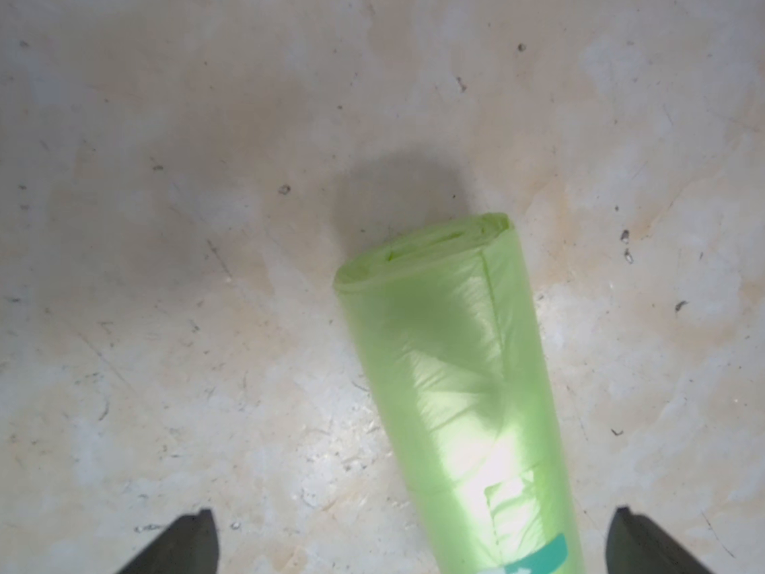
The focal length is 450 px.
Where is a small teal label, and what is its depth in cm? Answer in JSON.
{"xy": [525, 572], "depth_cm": 12.9}
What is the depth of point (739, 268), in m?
0.17
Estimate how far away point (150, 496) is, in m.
0.15
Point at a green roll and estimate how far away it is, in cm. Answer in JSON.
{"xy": [434, 295], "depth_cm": 10.7}
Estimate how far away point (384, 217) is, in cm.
14.0
